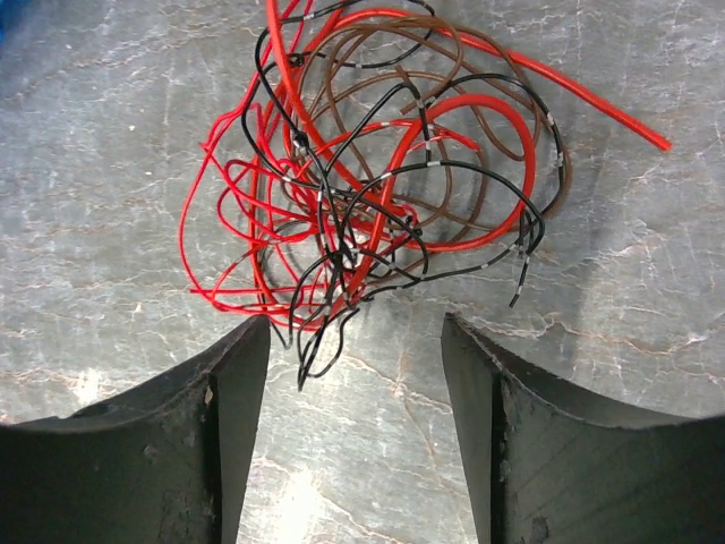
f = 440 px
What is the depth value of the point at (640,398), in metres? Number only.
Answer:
0.162
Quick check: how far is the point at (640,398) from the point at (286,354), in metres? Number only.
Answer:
0.148
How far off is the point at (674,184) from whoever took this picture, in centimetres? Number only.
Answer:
15.1
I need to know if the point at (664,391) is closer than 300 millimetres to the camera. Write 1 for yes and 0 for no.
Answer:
1
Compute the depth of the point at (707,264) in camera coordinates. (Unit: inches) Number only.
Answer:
5.9
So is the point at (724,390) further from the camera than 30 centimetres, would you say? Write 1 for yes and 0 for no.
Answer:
0
